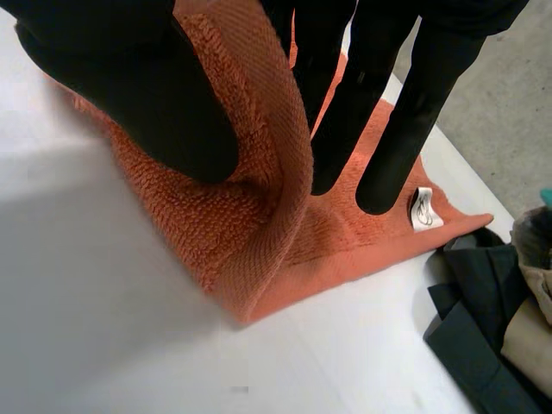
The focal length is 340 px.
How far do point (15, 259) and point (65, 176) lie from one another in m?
0.03

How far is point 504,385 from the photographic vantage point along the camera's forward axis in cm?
16.8

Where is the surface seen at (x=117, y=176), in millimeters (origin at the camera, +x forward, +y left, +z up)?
(125, 57, 10)

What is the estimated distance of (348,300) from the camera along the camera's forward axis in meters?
0.17

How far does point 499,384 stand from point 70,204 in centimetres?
20.9

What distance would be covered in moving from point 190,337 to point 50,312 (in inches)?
1.59

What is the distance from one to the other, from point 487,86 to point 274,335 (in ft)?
1.86

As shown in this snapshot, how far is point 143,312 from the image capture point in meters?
0.10

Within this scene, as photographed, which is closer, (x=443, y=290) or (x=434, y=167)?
(x=443, y=290)

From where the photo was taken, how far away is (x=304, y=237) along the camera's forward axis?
0.548ft

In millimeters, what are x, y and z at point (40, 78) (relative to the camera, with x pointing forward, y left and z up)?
(128, 88, 48)

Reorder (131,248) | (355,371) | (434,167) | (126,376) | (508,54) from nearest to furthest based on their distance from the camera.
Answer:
1. (126,376)
2. (131,248)
3. (355,371)
4. (434,167)
5. (508,54)

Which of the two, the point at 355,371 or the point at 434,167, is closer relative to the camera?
the point at 355,371

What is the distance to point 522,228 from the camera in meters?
0.28

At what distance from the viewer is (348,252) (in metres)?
0.18

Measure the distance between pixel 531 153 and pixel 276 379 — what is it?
0.57 meters

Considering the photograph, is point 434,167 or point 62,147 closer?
point 62,147

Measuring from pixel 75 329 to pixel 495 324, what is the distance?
0.20 m

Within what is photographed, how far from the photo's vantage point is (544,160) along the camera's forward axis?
1.652 feet

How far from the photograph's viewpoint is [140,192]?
12.3 centimetres

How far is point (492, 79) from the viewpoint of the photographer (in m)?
0.52

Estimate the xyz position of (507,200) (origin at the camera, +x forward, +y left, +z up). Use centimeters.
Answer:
(54.3, -37.8, 0.6)

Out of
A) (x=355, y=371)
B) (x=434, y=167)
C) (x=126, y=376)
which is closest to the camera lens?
(x=126, y=376)
